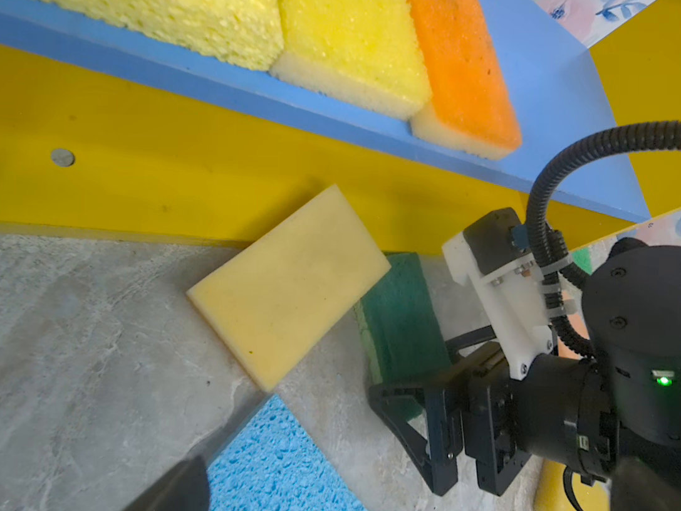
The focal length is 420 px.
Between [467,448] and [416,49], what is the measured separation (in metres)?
0.205

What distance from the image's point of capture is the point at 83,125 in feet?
0.827

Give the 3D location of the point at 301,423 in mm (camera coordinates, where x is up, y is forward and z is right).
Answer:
(-100, 280, -22)

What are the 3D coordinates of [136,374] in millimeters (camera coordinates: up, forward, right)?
(-57, 241, -103)

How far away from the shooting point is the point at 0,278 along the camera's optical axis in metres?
0.224

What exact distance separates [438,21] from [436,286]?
0.232 metres

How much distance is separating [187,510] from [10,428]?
6.36 inches

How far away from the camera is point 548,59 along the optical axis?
0.346 metres

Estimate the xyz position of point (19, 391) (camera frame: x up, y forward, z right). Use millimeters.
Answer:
(-56, 215, -140)

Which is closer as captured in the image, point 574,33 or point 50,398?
point 50,398

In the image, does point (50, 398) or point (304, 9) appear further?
point (50, 398)

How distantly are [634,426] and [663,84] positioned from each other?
373mm

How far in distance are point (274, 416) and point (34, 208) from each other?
0.511 feet

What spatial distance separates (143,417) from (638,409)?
23.4 cm

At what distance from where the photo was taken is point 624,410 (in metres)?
0.163

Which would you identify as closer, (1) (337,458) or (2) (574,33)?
(1) (337,458)

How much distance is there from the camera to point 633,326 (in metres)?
0.146

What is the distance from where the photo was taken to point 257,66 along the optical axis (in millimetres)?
154

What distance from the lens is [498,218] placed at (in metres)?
0.248

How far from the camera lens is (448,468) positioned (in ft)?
0.797

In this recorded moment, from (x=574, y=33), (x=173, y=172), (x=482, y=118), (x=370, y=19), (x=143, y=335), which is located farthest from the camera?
(x=574, y=33)

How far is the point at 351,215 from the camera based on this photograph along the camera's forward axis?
302mm

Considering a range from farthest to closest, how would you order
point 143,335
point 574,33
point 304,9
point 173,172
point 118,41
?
point 574,33, point 173,172, point 143,335, point 304,9, point 118,41
